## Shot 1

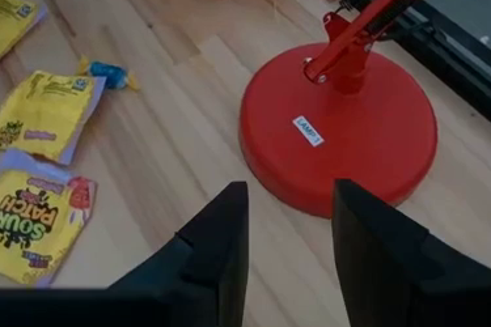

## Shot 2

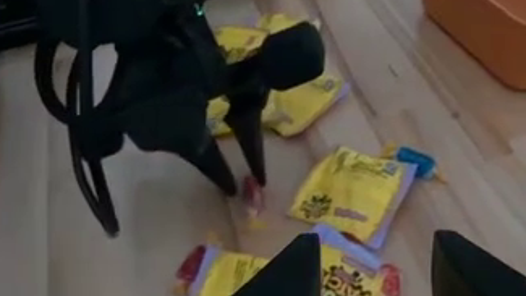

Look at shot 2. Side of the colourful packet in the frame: right.
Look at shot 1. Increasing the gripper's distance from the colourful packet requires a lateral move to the right.
